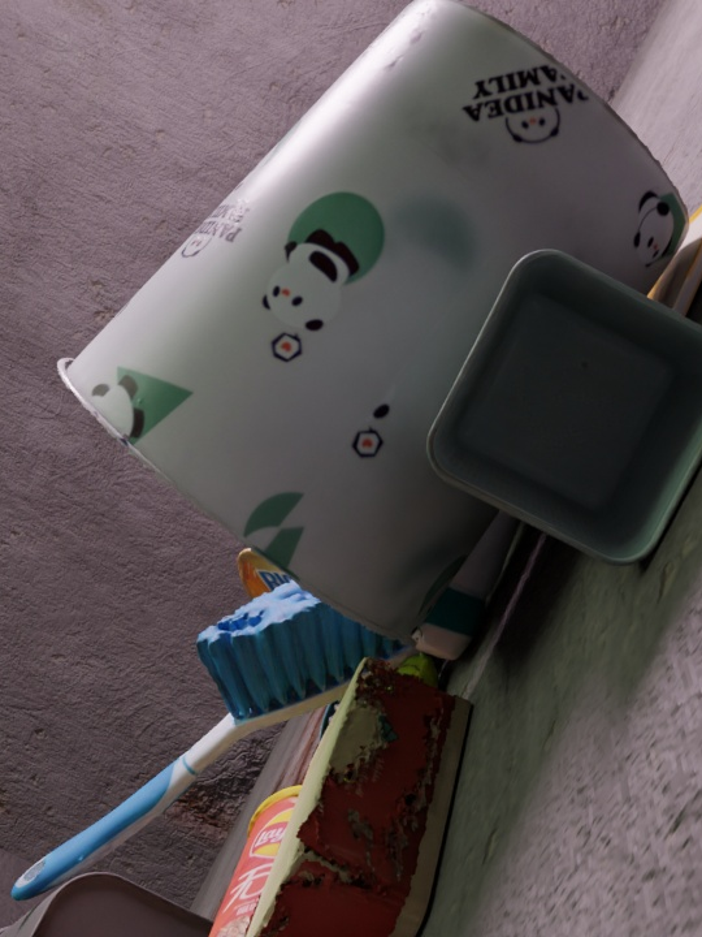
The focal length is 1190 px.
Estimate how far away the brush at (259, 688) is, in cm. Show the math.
Opposite edges: (10, 896), (399, 641)
Physical size across the view ≈ 28.9 cm
Size in pixels = √((399 - 10)² + (896 - 641)²) = 465 px
Distance = focal length · physical size / size in pixels = 1190 · 28.9 / 465 = 74.0 cm
